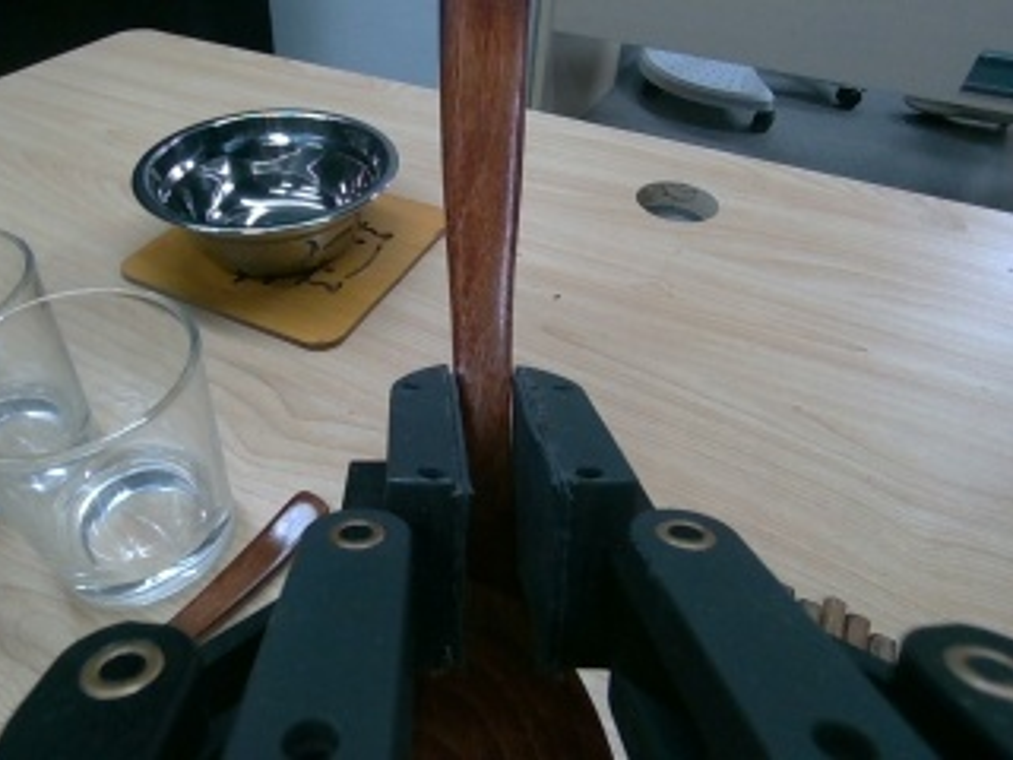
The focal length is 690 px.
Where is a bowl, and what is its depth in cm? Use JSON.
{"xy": [264, 178], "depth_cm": 38.9}
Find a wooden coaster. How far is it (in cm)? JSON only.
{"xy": [308, 308], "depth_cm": 34.0}
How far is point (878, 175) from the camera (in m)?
1.646
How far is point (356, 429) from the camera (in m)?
0.289
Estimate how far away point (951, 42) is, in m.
1.153
